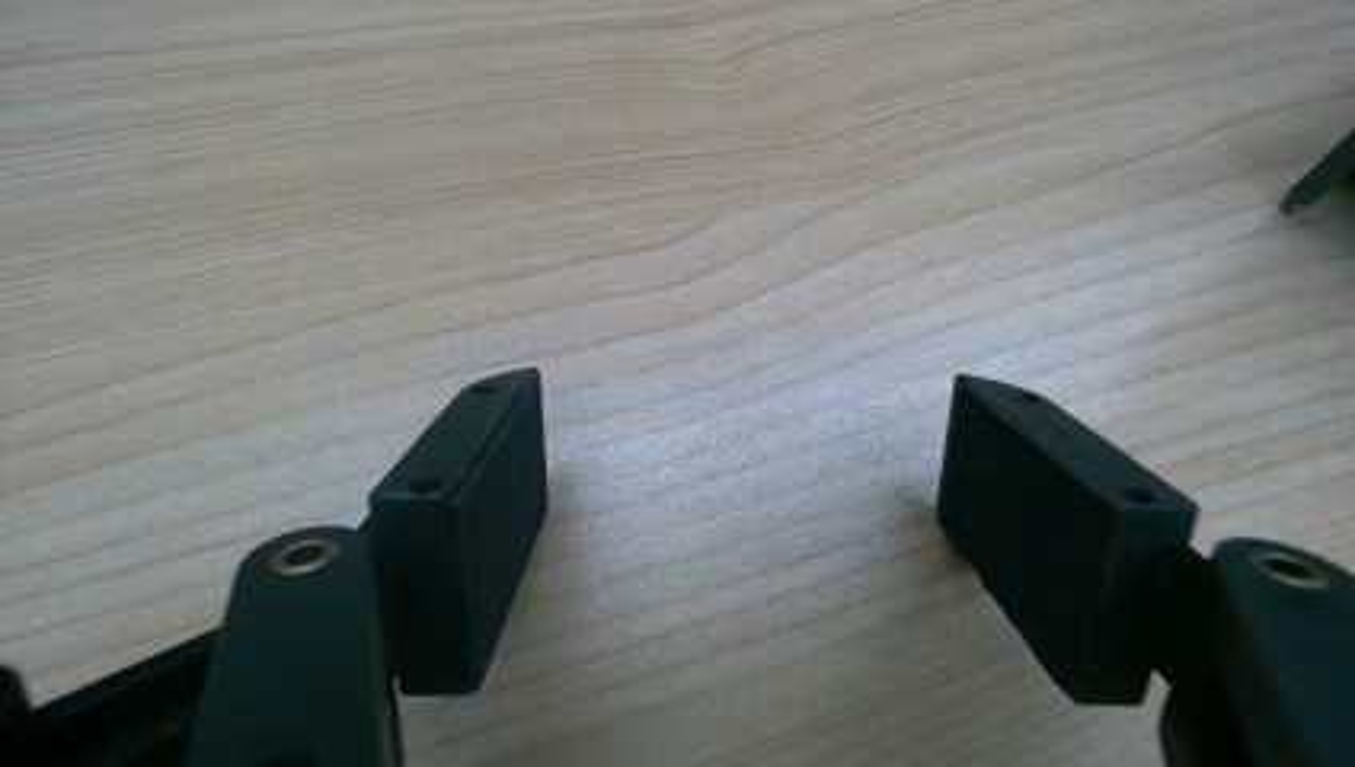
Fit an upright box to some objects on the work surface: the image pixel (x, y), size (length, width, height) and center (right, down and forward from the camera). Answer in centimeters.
1. black plastic part: [1065, 532], [4.3, 1.1, 3.9], [4.7, 1.9, 9.0] cm

